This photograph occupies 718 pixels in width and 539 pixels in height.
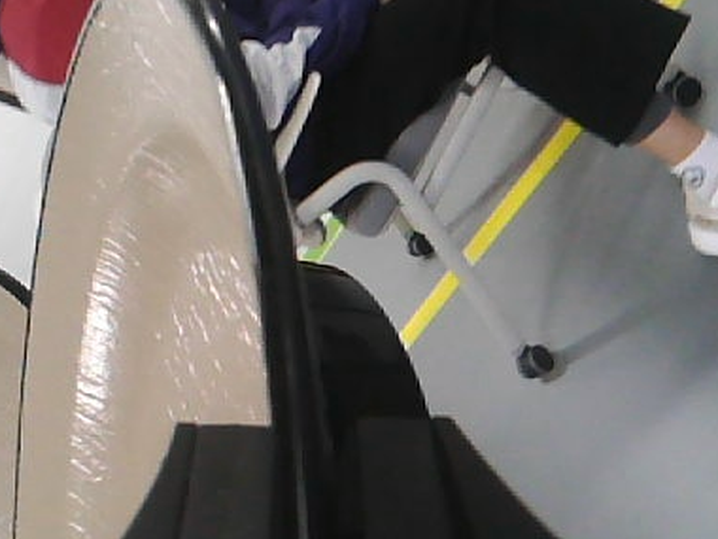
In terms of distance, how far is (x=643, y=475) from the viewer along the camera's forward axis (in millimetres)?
1338

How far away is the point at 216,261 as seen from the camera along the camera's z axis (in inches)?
7.47

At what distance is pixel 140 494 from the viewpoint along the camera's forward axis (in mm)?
219

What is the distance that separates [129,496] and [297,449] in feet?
0.45

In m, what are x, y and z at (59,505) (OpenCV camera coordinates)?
(-0.079, 0.063, 0.247)

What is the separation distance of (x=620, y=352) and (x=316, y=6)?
2.251 feet

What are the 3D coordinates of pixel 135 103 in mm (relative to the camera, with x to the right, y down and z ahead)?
(-49, -37, 203)

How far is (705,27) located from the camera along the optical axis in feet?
5.19

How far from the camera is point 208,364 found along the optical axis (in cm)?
19.5

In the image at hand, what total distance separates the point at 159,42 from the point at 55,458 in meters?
0.13

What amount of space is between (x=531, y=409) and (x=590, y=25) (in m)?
0.66

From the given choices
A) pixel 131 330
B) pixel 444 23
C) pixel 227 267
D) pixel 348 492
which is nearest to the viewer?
pixel 348 492

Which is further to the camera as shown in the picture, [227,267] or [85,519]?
[85,519]

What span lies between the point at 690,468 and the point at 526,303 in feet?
1.65

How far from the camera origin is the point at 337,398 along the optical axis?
0.12m

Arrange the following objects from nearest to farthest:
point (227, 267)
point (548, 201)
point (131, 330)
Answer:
1. point (227, 267)
2. point (131, 330)
3. point (548, 201)

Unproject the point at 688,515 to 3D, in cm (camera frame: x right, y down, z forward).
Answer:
(42.6, 31.8, 125.7)

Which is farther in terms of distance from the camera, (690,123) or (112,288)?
(690,123)

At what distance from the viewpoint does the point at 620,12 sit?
1208mm

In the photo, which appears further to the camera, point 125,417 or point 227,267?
point 125,417

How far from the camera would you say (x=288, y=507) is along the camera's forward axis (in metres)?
0.10

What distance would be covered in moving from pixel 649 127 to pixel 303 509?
49.77 inches

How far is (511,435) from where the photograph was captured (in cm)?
161.3
